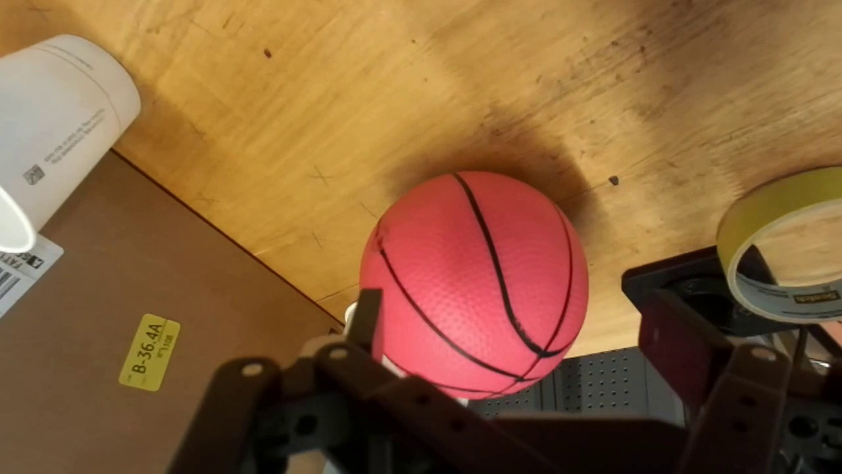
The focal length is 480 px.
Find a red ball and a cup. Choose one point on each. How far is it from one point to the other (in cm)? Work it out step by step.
Red ball: pixel (475, 264), depth ~ 20.3 cm
Cup: pixel (68, 91), depth ~ 25.7 cm
Difference in the image plane ~ 22.9 cm
Depth difference = 25.7 - 20.3 = 5.4 cm
Straight-line distance = sqrt(difference in the image plane**2 + depth difference**2) = sqrt(22.9**2 + 5.4**2) = 23.5 cm
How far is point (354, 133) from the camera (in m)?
0.280
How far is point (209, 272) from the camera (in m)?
0.372
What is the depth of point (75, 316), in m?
0.298
